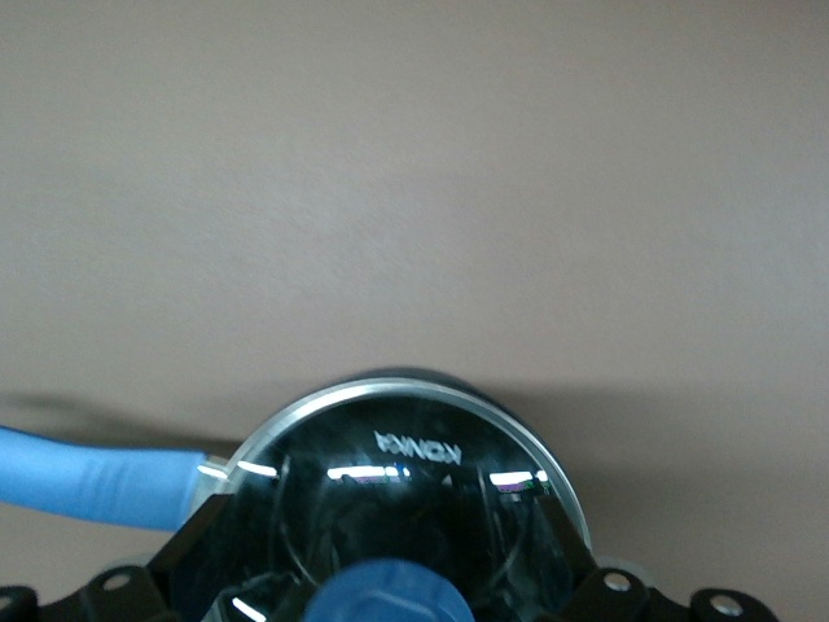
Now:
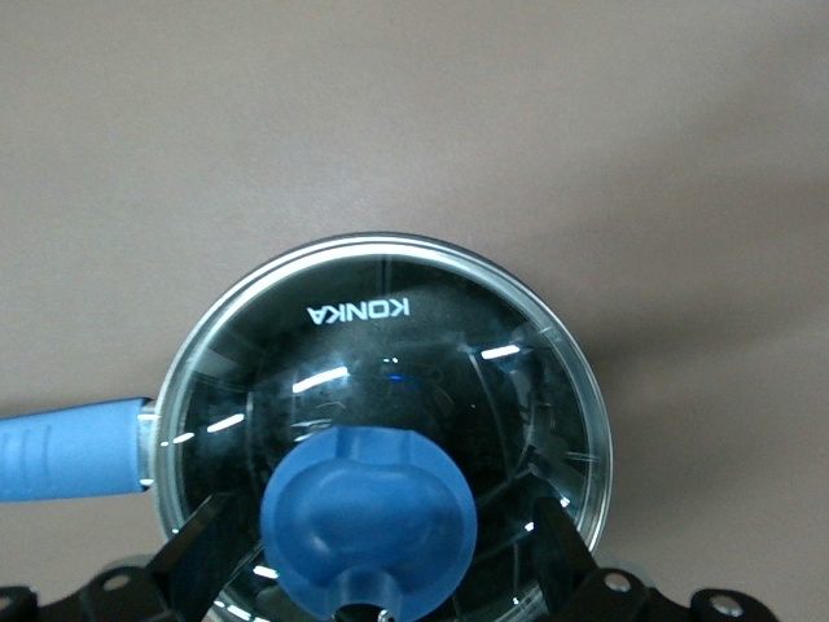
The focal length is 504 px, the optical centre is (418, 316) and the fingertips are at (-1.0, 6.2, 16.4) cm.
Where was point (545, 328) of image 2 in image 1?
[557, 487]
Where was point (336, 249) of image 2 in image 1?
[412, 388]
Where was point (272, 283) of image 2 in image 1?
[351, 397]
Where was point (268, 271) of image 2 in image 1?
[350, 386]
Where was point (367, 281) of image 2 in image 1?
[431, 425]
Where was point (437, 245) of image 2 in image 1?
[494, 409]
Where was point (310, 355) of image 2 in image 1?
[362, 463]
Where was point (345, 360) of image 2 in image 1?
[389, 474]
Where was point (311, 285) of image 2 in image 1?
[384, 413]
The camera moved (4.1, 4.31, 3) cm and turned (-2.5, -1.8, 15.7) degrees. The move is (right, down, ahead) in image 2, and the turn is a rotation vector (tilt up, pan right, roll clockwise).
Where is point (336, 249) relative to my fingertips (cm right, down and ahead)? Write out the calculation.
Match in image 1: (412, 388)
Lens distortion: small
Without the rotation = (412, 388) rotated by (2.5, 1.8, -15.7) degrees = (444, 363)
Shift in y = 363 - 249 = 114 px
Pixels from centre = 363 - 316 = 47 px
Depth = (focal length × move down - pixels from centre × move ahead) / shift = (504 × 4.31 - 47 × 3) / 114 = (2172.24 - 141) / 114 = 2031.24 / 114 = 17.8 cm
Right of the camera = (x - centre x) × depth / focal length = (336 - 418) × 17.8 / 504 = -2.9 cm
Down from the camera = (y - centre y) × depth / focal length = (249 - 316) × 17.8 / 504 = -2.4 cm
From the fingertips = (right, down, depth) - fingertips = (-2.9, -2.4, 17.8) - (-1.0, 6.2, 16.4) = (-1.9, -8.6, 1.4) cm
If I closed now, would that point be between the fingertips? no
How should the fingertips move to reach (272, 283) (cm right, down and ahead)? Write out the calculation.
Match in image 1: (351, 397)
Lens distortion: small
Without the rotation = (351, 397) rotated by (2.5, 1.8, -15.7) degrees = (388, 387)
Shift in x = 388 - 272 = 116 px
Pixels from centre = 388 - 418 = -30 px
Depth = (focal length × move right - pixels from centre × move ahead) / shift = (504 × 4.1 - (-30) × 3) / 116 = (2066.4 - (-90)) / 116 = 2156.4 / 116 = 18.6 cm
Right of the camera = (x - centre x) × depth / focal length = (272 - 418) × 18.6 / 504 = -5.4 cm
Down from the camera = (y - centre y) × depth / focal length = (283 - 316) × 18.6 / 504 = -1.2 cm
From the fingertips = (right, down, depth) - fingertips = (-5.4, -1.2, 18.6) - (-1.0, 6.2, 16.4) = (-4.4, -7.4, 2.2) cm
If I closed now, would that point be between the fingertips? no
